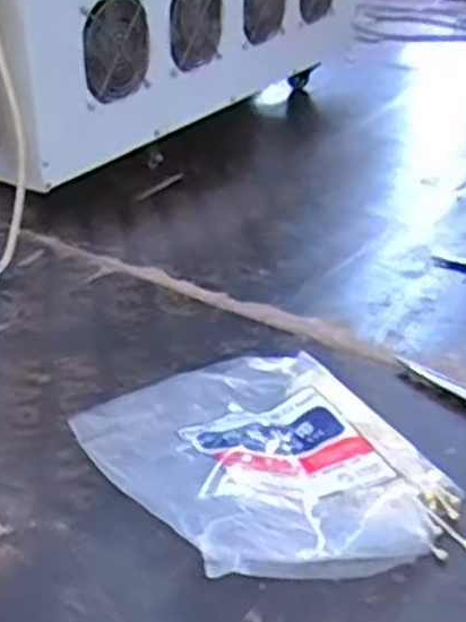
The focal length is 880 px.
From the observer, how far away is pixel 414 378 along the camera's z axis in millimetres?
709

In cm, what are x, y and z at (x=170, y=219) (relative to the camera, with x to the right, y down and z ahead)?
(-7.2, -10.4, 100.6)

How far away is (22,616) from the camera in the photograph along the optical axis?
0.501m

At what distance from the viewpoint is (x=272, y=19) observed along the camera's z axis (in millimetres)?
1233

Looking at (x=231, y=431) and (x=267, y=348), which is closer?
(x=231, y=431)

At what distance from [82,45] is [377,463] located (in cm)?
58.5

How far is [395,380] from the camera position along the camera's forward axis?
70.7 centimetres

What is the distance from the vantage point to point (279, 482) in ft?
1.842

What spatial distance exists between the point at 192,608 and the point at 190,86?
760 mm

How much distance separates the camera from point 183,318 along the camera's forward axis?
800 millimetres

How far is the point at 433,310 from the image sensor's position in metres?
0.814

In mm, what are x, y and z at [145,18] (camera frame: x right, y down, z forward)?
(-102, -339, 1023)

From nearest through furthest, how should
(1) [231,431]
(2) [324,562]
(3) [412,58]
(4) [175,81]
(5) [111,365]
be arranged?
(2) [324,562]
(1) [231,431]
(5) [111,365]
(4) [175,81]
(3) [412,58]

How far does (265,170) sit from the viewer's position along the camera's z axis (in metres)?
1.172

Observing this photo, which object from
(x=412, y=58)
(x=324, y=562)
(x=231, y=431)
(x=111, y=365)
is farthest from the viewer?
(x=412, y=58)

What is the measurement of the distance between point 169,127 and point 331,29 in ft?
1.435

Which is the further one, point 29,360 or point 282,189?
point 282,189

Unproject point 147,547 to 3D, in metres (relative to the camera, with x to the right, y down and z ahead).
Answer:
(-0.054, 0.150, 0.553)

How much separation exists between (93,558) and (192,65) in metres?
0.733

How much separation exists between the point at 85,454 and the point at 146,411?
59 mm

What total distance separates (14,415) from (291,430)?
0.215 m

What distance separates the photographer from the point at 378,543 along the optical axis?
525 millimetres

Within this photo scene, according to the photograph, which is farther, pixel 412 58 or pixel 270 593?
pixel 412 58
